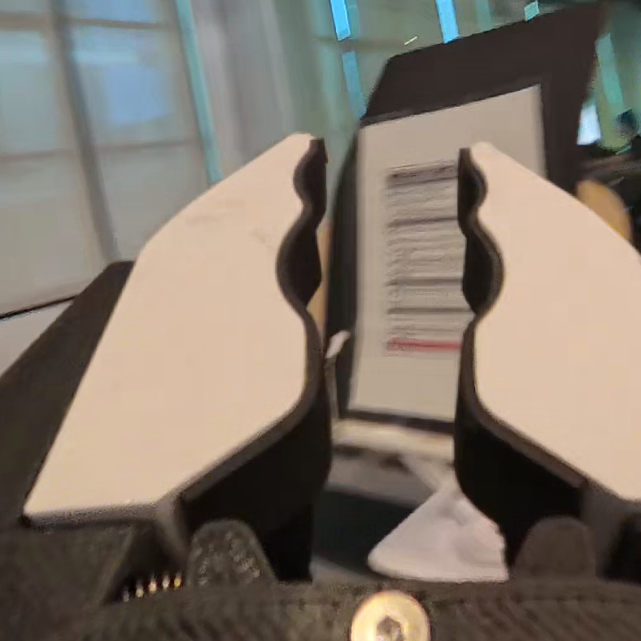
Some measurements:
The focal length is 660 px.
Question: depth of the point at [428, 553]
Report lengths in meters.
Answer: Roughly 0.682 meters

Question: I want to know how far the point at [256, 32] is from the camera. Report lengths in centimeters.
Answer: Roughly 357.7 centimeters

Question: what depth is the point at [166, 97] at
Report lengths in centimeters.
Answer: Roughly 361.9 centimeters

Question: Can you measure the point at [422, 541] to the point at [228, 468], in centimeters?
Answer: Roughly 66.7 centimeters

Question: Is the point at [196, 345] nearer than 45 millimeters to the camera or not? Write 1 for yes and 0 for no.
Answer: 0

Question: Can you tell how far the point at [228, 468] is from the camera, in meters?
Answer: Roughly 0.073 meters

